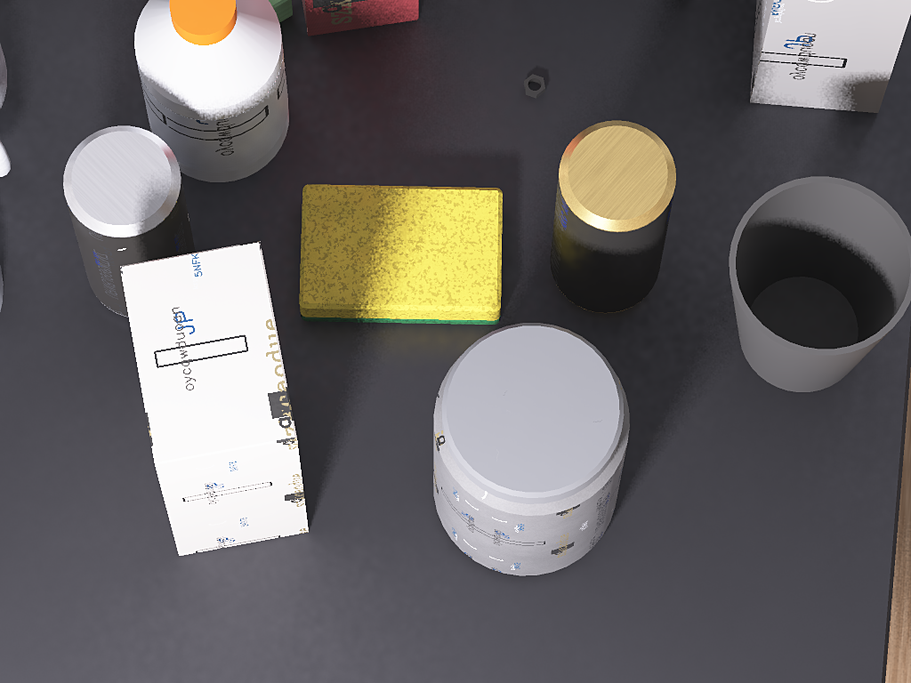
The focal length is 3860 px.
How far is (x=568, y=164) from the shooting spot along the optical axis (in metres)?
1.74

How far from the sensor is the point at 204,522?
1.77 metres

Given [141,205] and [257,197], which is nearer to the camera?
[141,205]

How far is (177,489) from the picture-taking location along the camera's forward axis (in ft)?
5.59

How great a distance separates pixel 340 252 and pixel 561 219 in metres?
0.13

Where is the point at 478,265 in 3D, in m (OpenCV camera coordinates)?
(0.011, -0.036, 1.838)

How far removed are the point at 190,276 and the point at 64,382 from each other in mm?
185

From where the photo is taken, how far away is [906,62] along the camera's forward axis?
6.217 ft

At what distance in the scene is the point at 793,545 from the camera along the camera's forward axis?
1825 mm

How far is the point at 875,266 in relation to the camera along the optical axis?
180.4 cm

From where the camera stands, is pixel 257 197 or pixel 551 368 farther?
pixel 257 197

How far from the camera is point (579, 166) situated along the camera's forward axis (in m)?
1.74

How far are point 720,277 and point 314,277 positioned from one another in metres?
0.20

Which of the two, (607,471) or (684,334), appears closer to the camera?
(607,471)

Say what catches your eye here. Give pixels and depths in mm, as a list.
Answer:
- can (124, 206): 1729 mm
- cup (818, 280): 1858 mm

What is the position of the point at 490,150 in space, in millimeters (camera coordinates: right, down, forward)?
(17, -93, 1880)

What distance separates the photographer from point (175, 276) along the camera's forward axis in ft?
5.52

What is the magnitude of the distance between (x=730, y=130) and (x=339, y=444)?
0.813 feet
